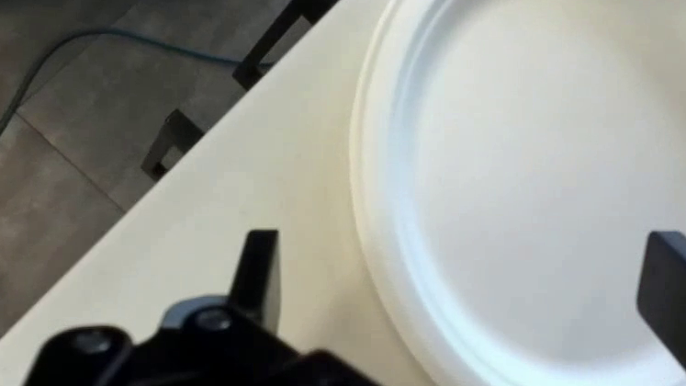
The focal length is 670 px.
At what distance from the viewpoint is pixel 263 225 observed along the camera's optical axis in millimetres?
245

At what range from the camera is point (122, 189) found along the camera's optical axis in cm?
107.5

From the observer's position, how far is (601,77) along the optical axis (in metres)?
0.30

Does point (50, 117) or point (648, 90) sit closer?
point (648, 90)

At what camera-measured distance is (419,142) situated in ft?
0.88

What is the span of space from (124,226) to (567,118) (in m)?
0.19

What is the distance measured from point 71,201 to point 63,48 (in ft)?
0.80

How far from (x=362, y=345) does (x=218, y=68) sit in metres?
0.94

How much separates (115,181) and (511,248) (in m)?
0.90

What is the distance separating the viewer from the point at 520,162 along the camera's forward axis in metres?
0.28

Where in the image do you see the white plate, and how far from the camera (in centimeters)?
(566, 153), 29.2 centimeters

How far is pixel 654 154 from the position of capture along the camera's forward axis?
1.010ft

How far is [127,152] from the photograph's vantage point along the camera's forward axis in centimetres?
107.8

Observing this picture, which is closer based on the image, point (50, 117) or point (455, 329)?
point (455, 329)

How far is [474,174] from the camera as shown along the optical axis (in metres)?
0.28

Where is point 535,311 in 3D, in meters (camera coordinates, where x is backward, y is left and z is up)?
(-0.282, -0.080, -0.049)

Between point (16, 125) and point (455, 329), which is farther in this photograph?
point (16, 125)

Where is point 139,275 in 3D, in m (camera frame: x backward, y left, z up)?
(-0.230, 0.070, -0.028)
